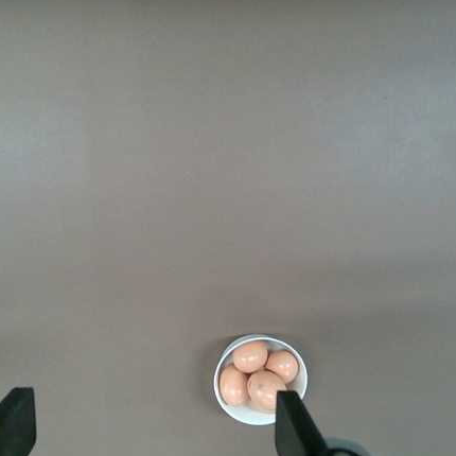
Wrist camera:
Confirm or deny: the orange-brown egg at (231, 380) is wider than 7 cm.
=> no
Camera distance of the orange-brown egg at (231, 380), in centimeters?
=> 51.7 cm
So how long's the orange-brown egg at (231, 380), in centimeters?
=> 5.0 cm
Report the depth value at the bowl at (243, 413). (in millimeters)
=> 523 mm
